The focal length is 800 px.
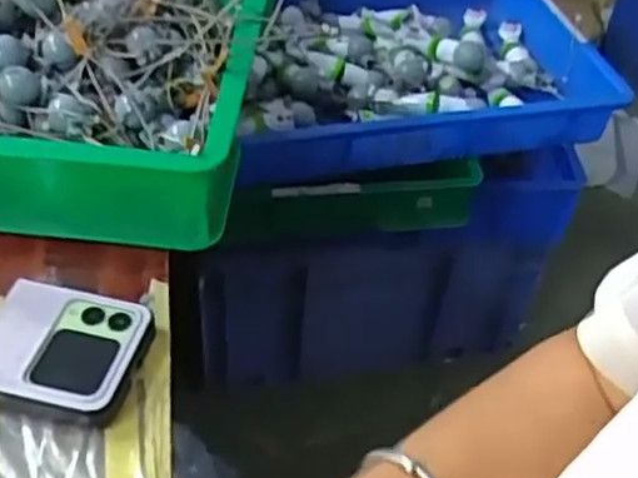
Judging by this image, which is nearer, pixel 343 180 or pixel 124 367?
pixel 124 367

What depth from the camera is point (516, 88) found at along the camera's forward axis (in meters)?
1.063

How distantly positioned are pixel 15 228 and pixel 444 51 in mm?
667

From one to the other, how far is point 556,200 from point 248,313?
0.460 metres

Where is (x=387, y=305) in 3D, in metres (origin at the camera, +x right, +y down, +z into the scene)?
(0.102, 0.099, 1.197)

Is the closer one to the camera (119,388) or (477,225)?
(119,388)

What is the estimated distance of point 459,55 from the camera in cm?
101.5

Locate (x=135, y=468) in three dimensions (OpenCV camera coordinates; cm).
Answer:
(-9.5, 11.9, 42.0)

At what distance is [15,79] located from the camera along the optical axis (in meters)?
0.518

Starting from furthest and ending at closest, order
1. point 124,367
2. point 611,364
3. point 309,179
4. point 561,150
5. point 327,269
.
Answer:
point 327,269
point 561,150
point 309,179
point 124,367
point 611,364

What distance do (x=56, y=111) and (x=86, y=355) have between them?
0.544 feet

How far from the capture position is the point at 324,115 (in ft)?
3.260

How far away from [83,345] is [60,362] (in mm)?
16

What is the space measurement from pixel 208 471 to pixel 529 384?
544 millimetres

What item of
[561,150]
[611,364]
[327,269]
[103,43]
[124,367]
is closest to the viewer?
[611,364]

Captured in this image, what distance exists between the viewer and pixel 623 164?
2.113 metres

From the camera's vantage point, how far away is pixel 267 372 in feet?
4.043

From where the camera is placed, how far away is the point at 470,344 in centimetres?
132.5

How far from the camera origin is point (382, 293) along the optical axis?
3.860 feet

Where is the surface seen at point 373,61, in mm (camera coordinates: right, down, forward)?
(72, -233, 1054)

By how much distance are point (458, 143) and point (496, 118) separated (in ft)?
0.169

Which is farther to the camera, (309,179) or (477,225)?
(477,225)

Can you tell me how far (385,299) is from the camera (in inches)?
46.74
